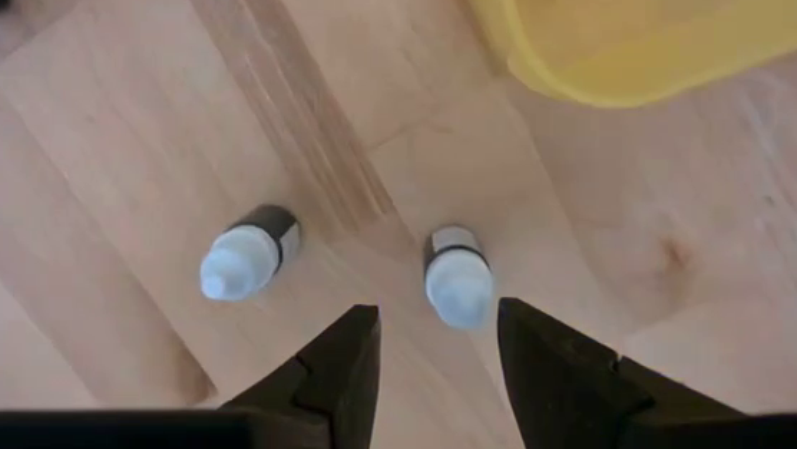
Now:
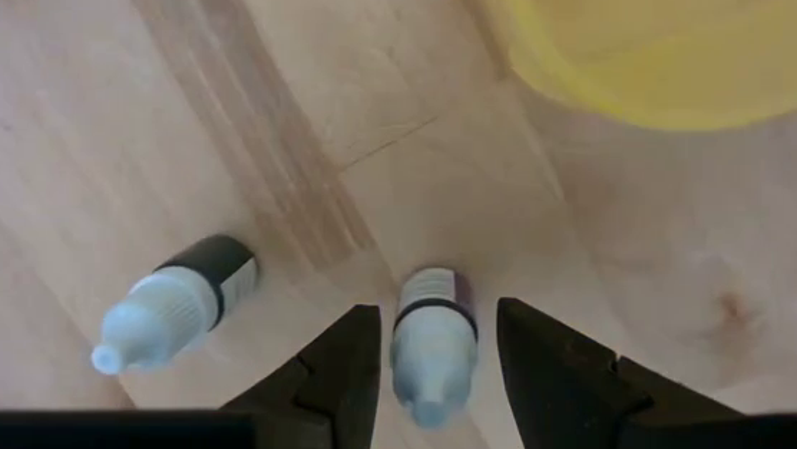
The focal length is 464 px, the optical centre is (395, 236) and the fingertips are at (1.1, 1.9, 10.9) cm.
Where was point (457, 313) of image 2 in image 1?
[474, 254]
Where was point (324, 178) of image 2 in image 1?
[355, 157]
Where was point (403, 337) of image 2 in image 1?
[433, 274]
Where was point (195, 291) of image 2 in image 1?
[264, 243]
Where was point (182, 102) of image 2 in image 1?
[238, 96]
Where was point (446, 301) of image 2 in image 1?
[465, 246]
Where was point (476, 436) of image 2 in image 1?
[475, 358]
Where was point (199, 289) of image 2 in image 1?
[267, 242]
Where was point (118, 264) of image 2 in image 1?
[181, 232]
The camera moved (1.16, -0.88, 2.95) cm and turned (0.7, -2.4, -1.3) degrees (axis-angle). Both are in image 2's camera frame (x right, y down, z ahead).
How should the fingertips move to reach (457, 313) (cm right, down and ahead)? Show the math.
In image 1: (474, 254)
Lens distortion: small
With the camera's turn undone = (474, 254) rotated by (-0.7, 2.4, 1.3) degrees = (494, 262)
Parallax in y = 262 − 313 = -51 px
Pixels from centre = 262 − 236 = 26 px
Depth = (focal length × move down − pixels from centre × move ahead) ÷ parallax = (464 × (-0.88) − 26 × 2.95) ÷ (-51) = (-408.32 − 76.7) ÷ (-51) = -485.02 ÷ (-51) = 9.5 cm
Right of the camera = (x − centre x) × depth ÷ focal length = (457 − 395) × 9.5 ÷ 464 = 1.3 cm
Down from the camera = (y − centre y) × depth ÷ focal length = (313 − 236) × 9.5 ÷ 464 = 1.6 cm
From the fingertips = (right, down, depth) − fingertips = (1.3, 1.6, 9.5) − (1.1, 1.9, 10.9) = (0.2, -0.3, -1.4) cm
Between the fingers? yes
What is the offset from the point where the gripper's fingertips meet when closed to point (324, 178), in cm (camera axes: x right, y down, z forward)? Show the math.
In image 1: (355, 157)
Lens distortion: small
With the camera's turn undone = (355, 157) rotated by (-0.7, 2.4, 1.3) degrees = (376, 162)
Parallax in x = 376 − 324 = 52 px
Pixels from centre = 376 − 395 = -19 px
Depth = (focal length × move right − pixels from centre × move ahead) ÷ parallax = (464 × 1.16 − (-19) × 2.95) ÷ 52 = (538.24 − (-56.05)) ÷ 52 = 594.29 ÷ 52 = 11.4 cm
Right of the camera = (x − centre x) × depth ÷ focal length = (324 − 395) × 11.4 ÷ 464 = -1.7 cm
Down from the camera = (y − centre y) × depth ÷ focal length = (178 − 236) × 11.4 ÷ 464 = -1.4 cm
From the fingertips = (right, down, depth) − fingertips = (-1.7, -1.4, 11.4) − (1.1, 1.9, 10.9) = (-2.8, -3.3, 0.5) cm
Between the fingers? no
